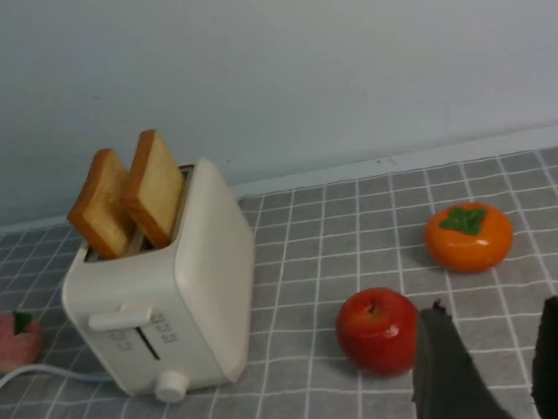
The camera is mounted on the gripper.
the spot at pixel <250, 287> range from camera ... 23.4 inches.
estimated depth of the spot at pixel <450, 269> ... 22.1 inches.
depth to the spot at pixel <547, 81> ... 26.7 inches.
